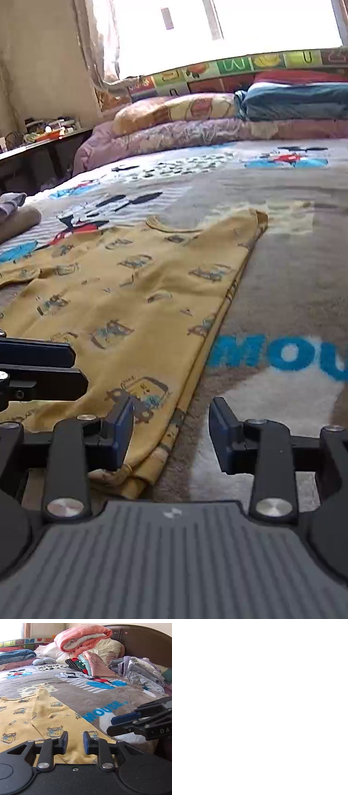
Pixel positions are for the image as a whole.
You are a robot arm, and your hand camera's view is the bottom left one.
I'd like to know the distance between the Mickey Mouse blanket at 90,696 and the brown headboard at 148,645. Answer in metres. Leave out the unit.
1.005

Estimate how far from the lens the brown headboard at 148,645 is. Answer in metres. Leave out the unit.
0.836

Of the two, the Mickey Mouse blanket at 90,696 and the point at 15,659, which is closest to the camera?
Mickey Mouse blanket at 90,696

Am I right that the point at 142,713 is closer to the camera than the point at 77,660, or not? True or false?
True.

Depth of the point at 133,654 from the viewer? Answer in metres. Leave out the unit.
0.974

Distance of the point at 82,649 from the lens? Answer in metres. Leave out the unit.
0.916

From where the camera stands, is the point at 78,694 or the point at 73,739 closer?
point at 73,739

